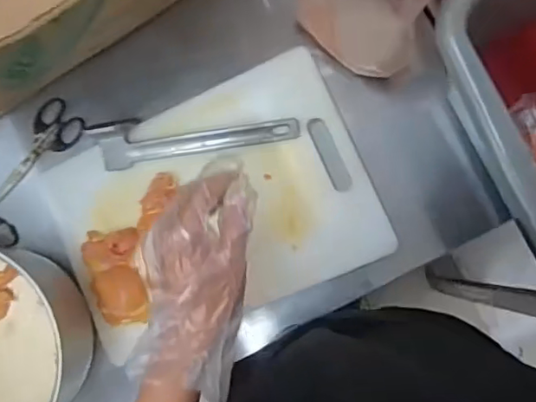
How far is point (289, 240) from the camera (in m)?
0.62
